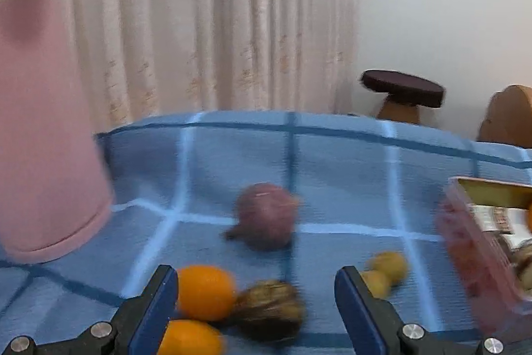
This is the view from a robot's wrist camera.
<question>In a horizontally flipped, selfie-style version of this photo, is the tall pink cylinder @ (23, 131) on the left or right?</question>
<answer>right</answer>
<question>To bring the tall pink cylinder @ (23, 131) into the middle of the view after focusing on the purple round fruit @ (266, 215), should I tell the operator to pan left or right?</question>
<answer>left</answer>
